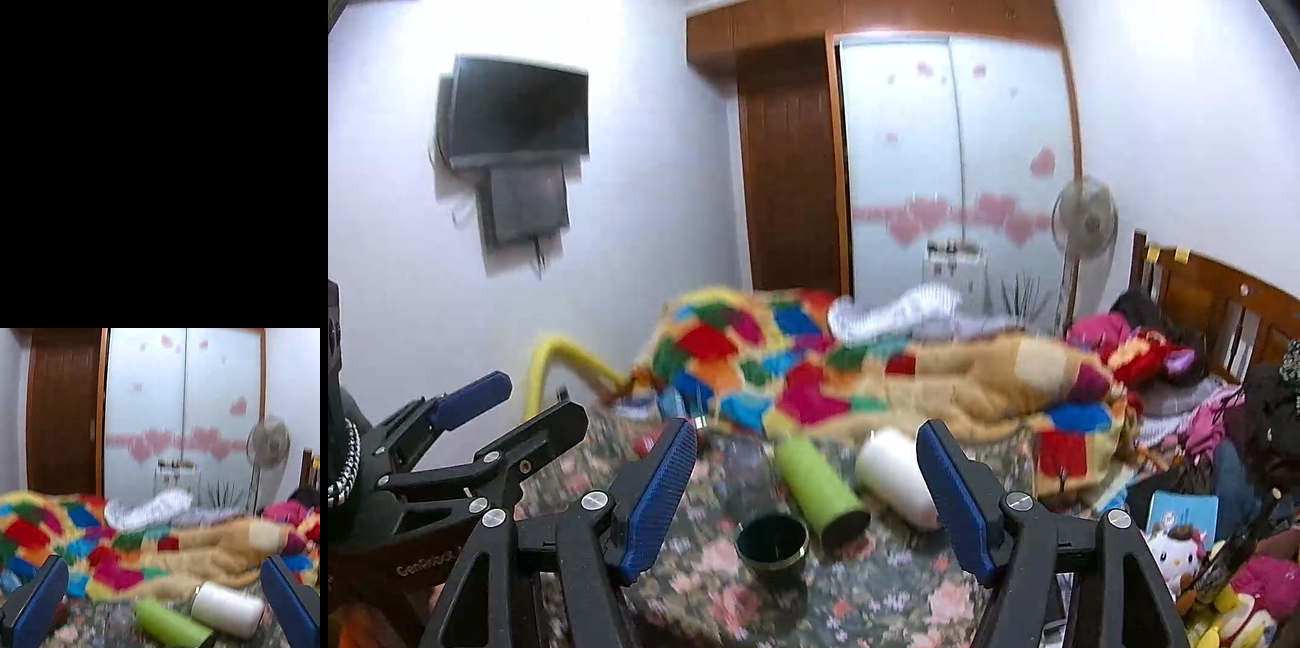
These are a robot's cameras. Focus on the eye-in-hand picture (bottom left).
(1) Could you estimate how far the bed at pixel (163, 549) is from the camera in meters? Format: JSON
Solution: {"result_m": 1.00}
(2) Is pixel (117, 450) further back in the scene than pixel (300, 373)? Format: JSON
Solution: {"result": true}
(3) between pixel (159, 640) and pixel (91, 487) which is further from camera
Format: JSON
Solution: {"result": "pixel (91, 487)"}
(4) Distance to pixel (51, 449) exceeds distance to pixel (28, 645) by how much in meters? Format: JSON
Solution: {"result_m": 2.78}
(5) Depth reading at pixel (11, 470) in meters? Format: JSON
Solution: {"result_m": 2.62}
